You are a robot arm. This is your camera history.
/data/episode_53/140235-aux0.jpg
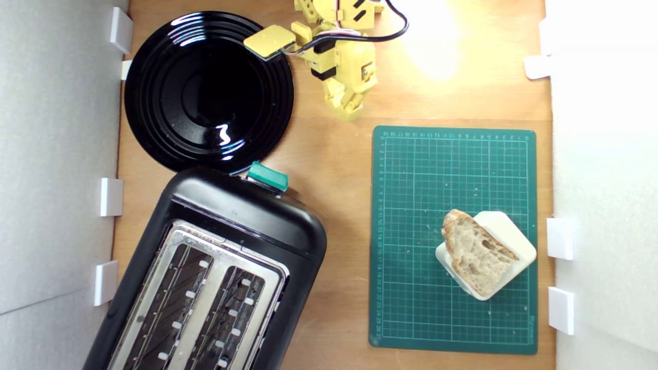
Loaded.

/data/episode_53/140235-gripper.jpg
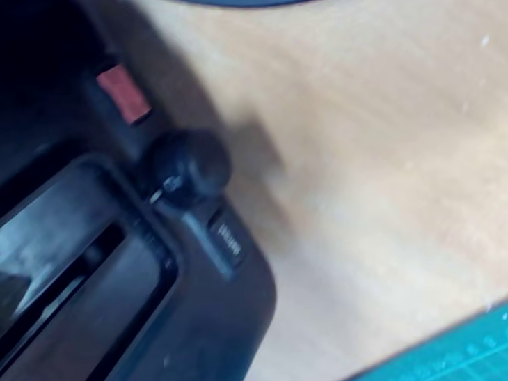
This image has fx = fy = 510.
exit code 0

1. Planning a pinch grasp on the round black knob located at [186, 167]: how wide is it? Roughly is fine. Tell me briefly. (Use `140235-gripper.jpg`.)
Somewhere near 38mm.
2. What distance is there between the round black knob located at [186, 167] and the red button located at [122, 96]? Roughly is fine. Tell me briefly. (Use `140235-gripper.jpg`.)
Roughly 45mm in a straight line.
